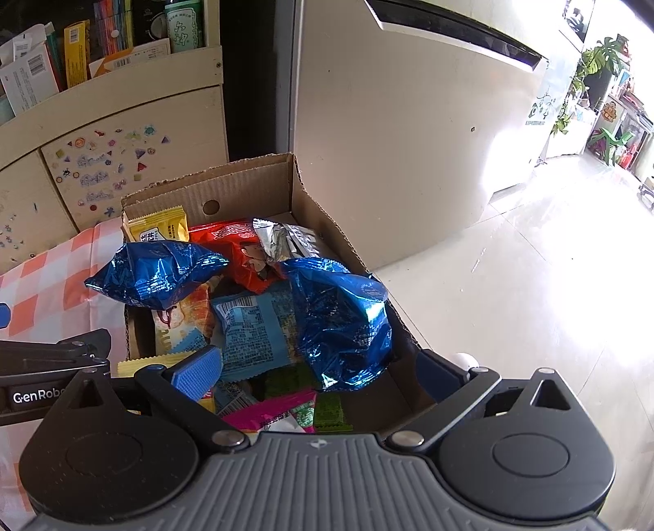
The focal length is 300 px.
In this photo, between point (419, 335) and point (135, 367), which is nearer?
point (135, 367)

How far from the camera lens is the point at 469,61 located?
0.335 metres

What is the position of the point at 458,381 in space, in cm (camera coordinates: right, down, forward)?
(4.8, 3.5, 9.1)

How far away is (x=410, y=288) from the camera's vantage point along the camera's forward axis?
691 mm

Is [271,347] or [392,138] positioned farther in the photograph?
[392,138]

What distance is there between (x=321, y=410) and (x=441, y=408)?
0.520ft

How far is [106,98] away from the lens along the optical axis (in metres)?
0.257

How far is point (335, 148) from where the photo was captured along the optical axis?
379mm

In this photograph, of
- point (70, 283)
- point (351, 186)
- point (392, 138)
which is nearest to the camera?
point (70, 283)

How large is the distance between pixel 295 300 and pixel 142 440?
0.139 meters

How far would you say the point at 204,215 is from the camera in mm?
313

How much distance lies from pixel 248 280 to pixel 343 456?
0.200 meters

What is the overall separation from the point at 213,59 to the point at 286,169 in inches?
7.37

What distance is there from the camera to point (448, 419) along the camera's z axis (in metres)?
0.063

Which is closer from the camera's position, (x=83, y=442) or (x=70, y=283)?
(x=83, y=442)

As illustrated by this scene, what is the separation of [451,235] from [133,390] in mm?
875

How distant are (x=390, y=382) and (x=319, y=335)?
0.353 ft

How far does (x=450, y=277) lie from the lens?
0.723m

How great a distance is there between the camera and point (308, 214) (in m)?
0.318

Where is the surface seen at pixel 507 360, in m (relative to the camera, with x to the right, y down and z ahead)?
(0.445, 0.192, 0.597)

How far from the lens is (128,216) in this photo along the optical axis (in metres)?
0.263

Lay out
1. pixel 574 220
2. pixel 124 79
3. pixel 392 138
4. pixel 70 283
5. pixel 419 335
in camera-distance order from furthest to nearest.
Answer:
1. pixel 574 220
2. pixel 419 335
3. pixel 392 138
4. pixel 70 283
5. pixel 124 79

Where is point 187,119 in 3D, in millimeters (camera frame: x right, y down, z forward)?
(-176, -216, 342)
